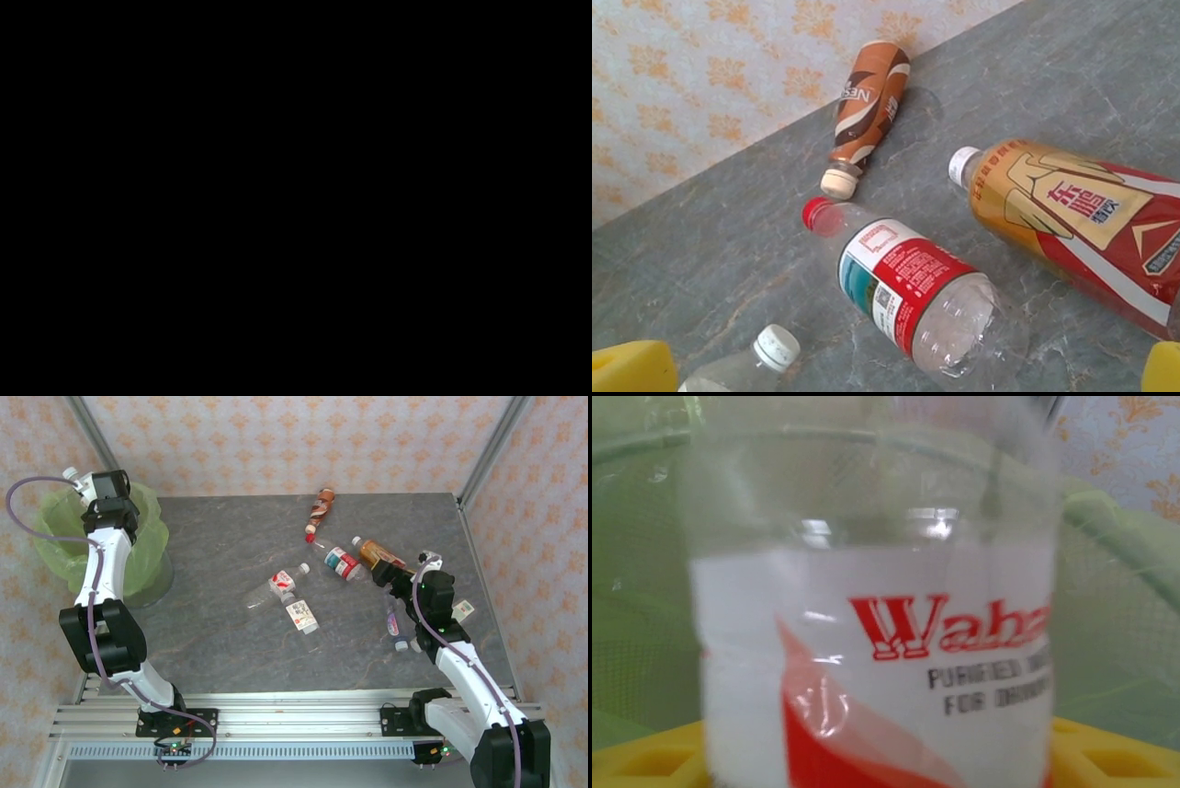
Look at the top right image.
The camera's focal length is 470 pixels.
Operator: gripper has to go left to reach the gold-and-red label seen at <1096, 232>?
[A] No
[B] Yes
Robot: A
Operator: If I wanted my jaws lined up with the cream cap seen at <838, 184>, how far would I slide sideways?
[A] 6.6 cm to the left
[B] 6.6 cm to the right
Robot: A
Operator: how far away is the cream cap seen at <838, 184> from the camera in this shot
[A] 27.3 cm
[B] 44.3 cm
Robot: B
